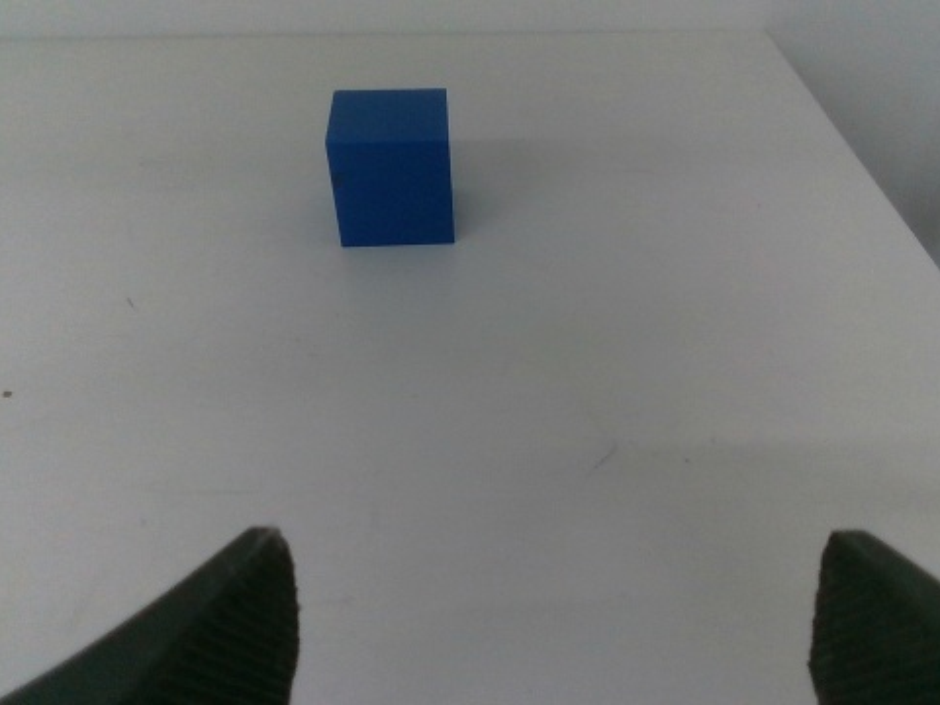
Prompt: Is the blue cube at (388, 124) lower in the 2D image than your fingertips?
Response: No.

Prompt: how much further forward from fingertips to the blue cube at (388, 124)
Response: 28.7 centimetres or so.

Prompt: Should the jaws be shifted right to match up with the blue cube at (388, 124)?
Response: No.

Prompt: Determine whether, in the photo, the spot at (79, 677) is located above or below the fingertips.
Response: In the photo, the spot at (79, 677) is below the fingertips.

